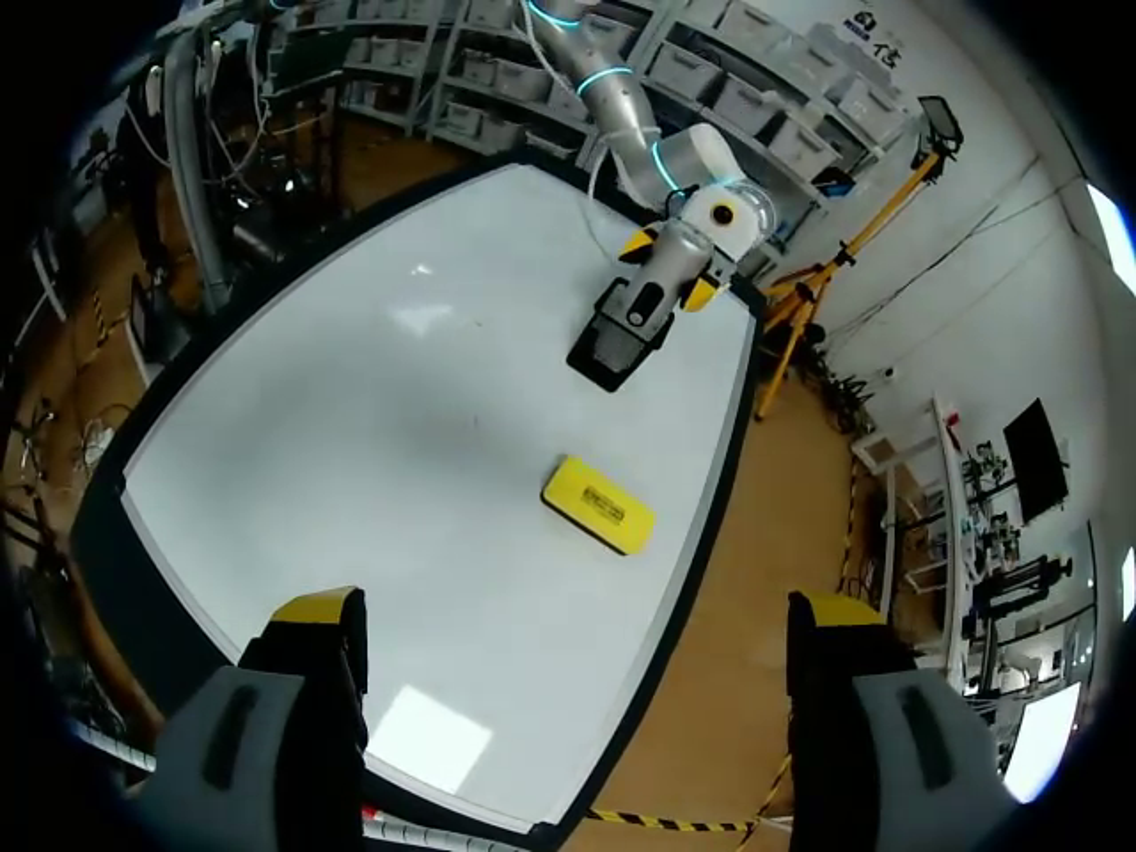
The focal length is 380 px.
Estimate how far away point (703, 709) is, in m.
1.037
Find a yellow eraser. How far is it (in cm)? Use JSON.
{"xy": [577, 489], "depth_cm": 34.7}
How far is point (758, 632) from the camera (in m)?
1.238
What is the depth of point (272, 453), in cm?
27.2
